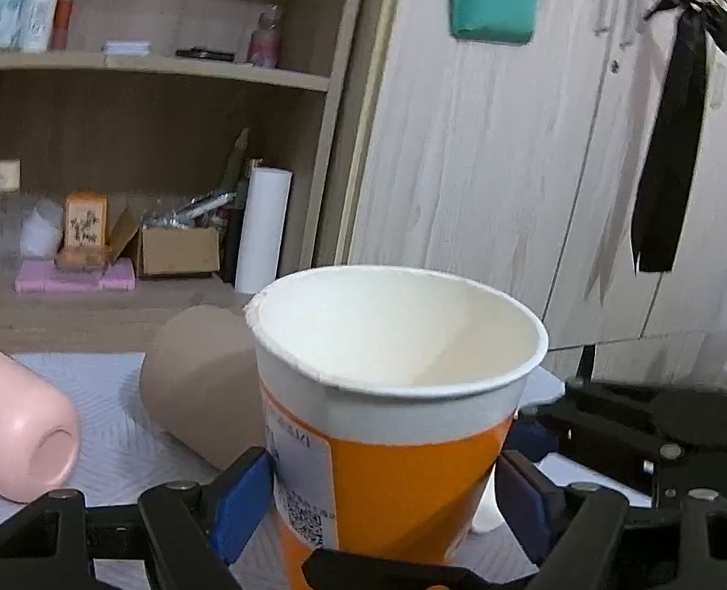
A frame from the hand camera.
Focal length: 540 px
distance camera the surface at [234, 275]
(A) 77 centimetres
(B) 38 centimetres
(C) 9 centimetres
(D) 18 centimetres
A
What is the distance between the camera and the surface at [319, 88]?
(A) 31 centimetres
(B) 64 centimetres
(C) 132 centimetres
B
Of the two, the orange cup near [396, 438] and the surface at [228, 119], which is closest to the camera?
(A) the orange cup near [396, 438]
(B) the surface at [228, 119]
A
What's the depth of the surface at [317, 254] in this frame?
(A) 41 centimetres
(B) 124 centimetres
(C) 24 centimetres
(D) 72 centimetres
D
Distance of the surface at [57, 134] from the lens?
(A) 52 centimetres
(B) 103 centimetres
(C) 74 centimetres
C
When you look at this photo, can you tell me which of the two, the surface at [326, 213] or the surface at [680, 464], is positioned farther away from the camera that took it?
(A) the surface at [326, 213]
(B) the surface at [680, 464]
A
